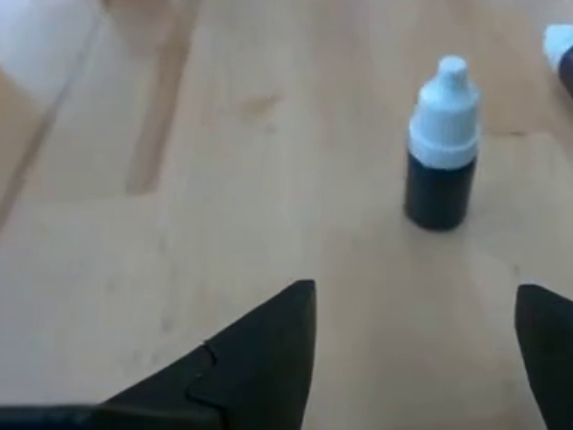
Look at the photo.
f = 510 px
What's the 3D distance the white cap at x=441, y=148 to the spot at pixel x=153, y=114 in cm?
About 11.5 cm apart.
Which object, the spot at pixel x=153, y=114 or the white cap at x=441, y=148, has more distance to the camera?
The spot at pixel x=153, y=114 lies farther out.
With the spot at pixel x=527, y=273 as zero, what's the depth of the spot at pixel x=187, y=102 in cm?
My estimate is 7.2 cm.
